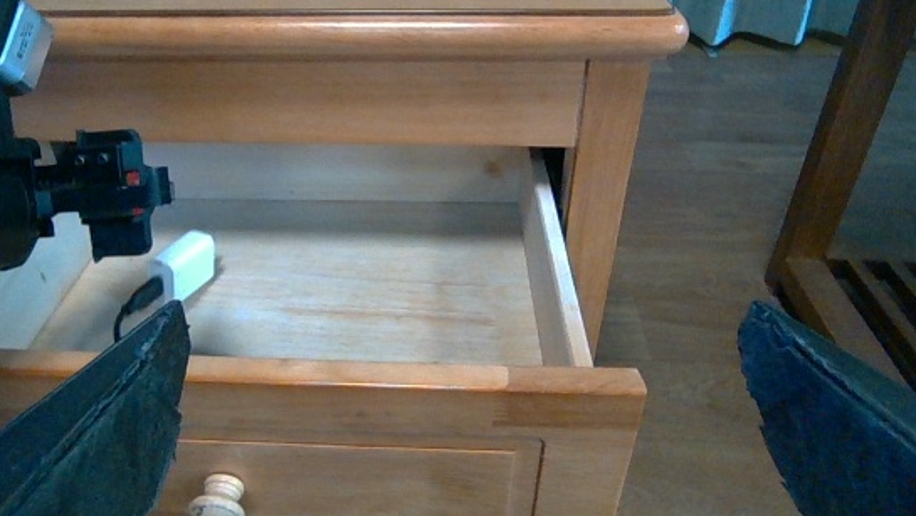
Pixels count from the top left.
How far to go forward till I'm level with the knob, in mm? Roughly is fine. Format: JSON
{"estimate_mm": 101}
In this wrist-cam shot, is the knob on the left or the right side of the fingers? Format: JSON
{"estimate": "left"}
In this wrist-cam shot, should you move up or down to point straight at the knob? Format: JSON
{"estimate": "down"}
